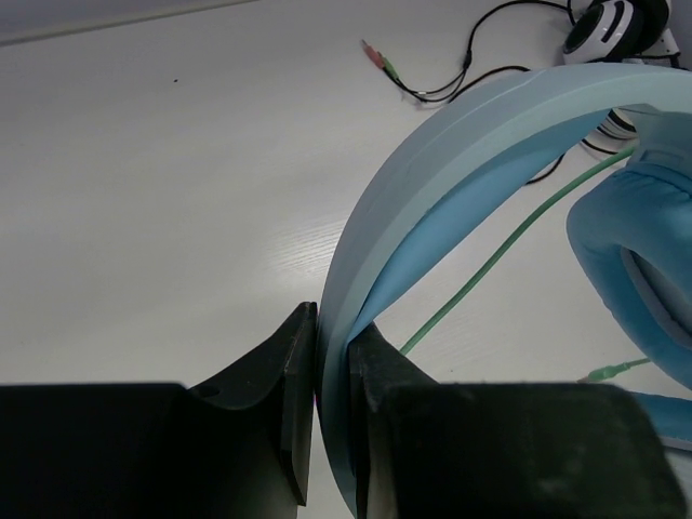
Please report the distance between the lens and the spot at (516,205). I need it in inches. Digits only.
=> 21.0
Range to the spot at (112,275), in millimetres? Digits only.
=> 436
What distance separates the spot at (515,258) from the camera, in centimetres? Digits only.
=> 51.4
